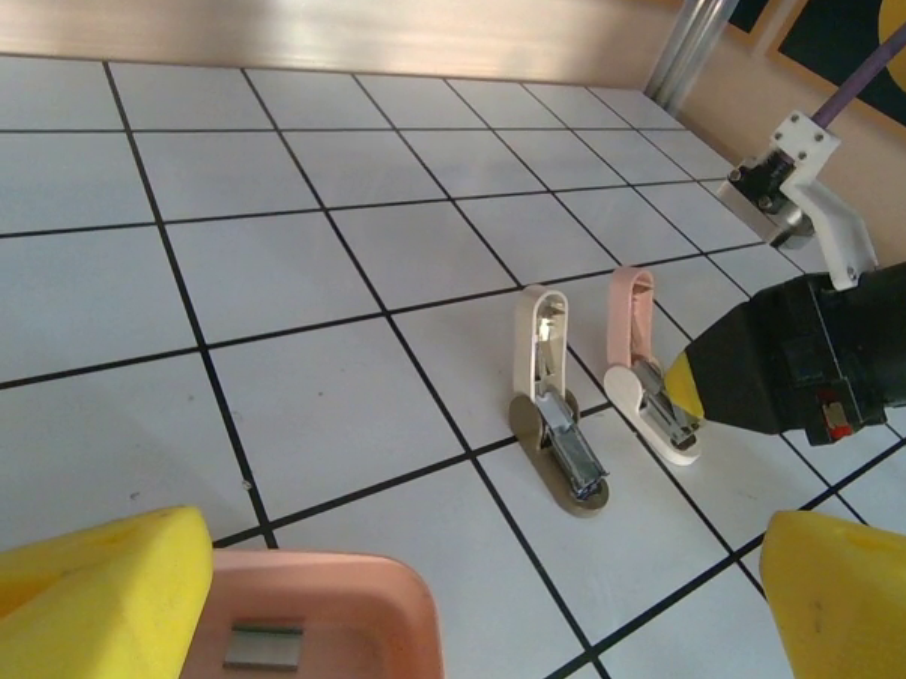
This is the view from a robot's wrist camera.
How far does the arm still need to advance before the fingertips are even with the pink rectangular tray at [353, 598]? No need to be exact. Around 3 in.
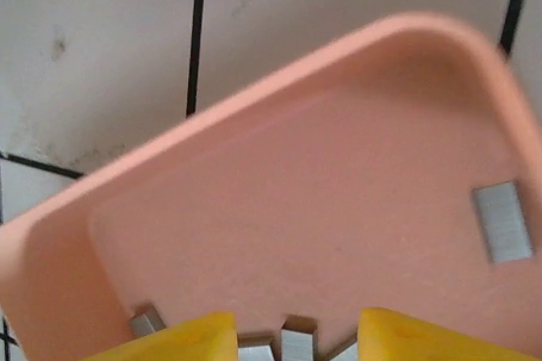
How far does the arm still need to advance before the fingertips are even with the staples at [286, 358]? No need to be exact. Around 2 in.
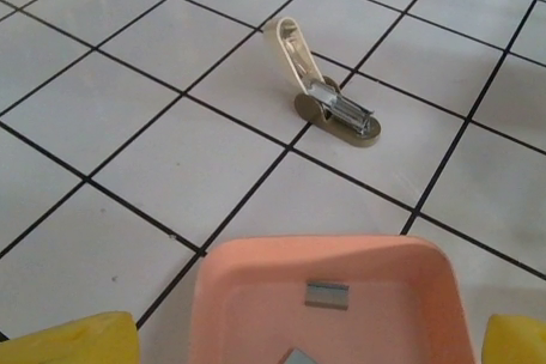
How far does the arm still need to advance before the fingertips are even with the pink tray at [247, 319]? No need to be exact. Around 5 in.
